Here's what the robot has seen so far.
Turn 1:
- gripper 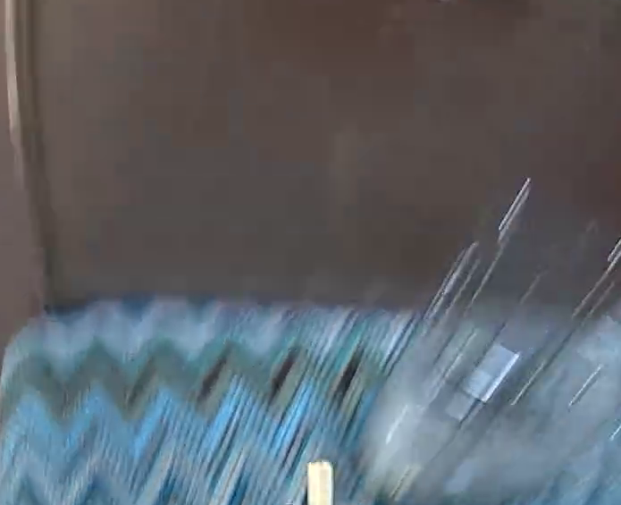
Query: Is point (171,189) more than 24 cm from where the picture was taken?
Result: Yes.
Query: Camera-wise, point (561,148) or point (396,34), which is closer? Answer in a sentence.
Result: The nearer one is point (396,34).
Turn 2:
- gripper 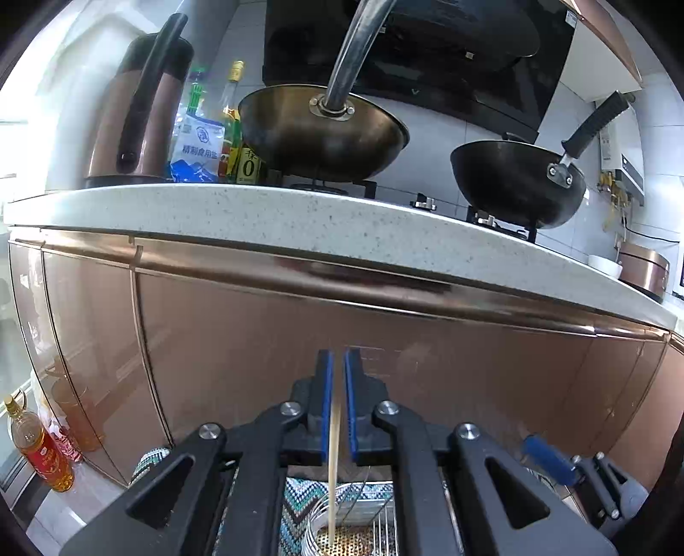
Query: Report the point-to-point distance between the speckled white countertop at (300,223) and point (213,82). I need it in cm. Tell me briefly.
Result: roughly 50.0 cm
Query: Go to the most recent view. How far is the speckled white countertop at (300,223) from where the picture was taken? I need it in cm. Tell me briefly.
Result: 18.7 cm, roughly.
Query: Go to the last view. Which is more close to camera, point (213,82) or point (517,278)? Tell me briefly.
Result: point (517,278)
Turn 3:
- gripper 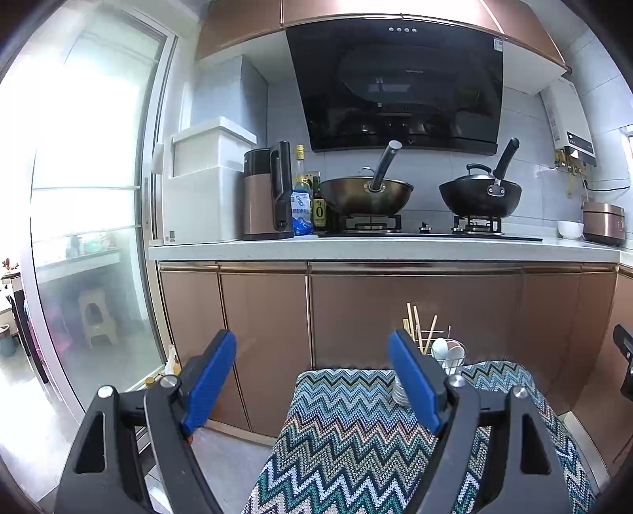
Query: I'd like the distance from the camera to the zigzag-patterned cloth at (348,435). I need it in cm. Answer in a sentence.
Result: I'd say 37.4 cm.
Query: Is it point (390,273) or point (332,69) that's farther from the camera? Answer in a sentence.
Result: My answer is point (332,69).
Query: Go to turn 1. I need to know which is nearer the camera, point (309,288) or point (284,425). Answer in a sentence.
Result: That's point (284,425).
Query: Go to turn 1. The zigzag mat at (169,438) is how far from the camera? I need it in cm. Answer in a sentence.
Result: It's roughly 29.8 cm from the lens.
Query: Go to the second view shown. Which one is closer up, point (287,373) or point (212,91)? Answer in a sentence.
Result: The closer one is point (287,373).
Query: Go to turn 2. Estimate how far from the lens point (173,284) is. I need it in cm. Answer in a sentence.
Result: It's roughly 20.8 cm from the lens.
